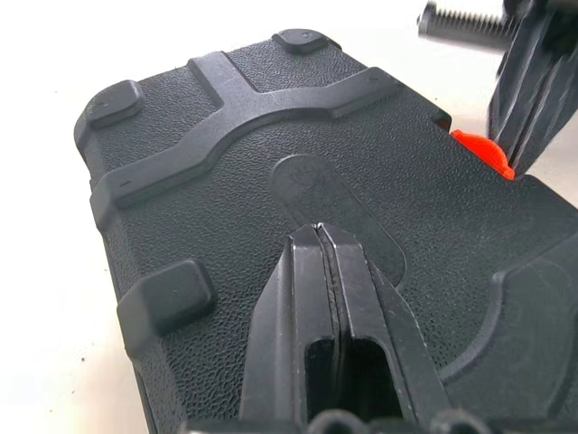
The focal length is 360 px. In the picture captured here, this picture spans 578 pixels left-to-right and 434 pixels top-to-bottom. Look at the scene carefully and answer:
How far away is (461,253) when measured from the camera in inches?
4.17

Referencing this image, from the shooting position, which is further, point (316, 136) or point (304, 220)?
point (316, 136)

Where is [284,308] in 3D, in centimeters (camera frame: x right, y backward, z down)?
(-0.1, -6.4, 1.6)

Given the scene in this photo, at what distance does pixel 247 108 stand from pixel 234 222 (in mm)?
56

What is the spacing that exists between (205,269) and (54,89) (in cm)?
24.7

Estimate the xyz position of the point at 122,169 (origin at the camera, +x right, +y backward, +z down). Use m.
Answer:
(-0.063, -0.136, -0.019)

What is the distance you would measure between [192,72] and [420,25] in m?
0.12

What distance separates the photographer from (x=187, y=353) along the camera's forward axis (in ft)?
0.32

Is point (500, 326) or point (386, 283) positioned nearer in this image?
point (386, 283)

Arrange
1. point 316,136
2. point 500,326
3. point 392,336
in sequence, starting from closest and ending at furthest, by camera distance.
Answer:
point 392,336 < point 500,326 < point 316,136

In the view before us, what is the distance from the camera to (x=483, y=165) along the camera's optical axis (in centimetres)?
12.4

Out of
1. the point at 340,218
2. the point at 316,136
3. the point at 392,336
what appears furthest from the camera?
the point at 316,136

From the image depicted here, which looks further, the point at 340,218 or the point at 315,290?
the point at 340,218

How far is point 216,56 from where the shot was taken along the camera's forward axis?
0.18 m

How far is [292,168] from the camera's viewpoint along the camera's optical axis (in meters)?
0.13

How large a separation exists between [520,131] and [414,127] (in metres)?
0.04

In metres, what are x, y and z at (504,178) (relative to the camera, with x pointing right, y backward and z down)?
(0.072, -0.119, -0.014)

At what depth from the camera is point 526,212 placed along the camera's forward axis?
0.363 feet

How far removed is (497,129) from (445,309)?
8.9 cm

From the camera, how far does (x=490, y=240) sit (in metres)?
0.11

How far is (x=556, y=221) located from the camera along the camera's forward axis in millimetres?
106

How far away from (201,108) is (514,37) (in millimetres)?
132

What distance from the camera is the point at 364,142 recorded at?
135 mm
